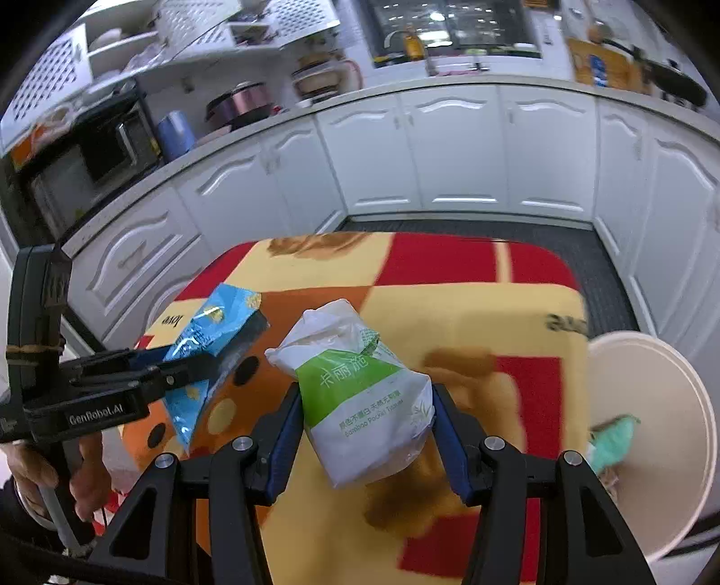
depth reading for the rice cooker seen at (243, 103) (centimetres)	86.0
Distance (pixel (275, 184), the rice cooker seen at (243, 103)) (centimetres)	44.8
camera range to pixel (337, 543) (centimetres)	12.7
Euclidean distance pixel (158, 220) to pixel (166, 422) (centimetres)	66.9
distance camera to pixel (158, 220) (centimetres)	60.4
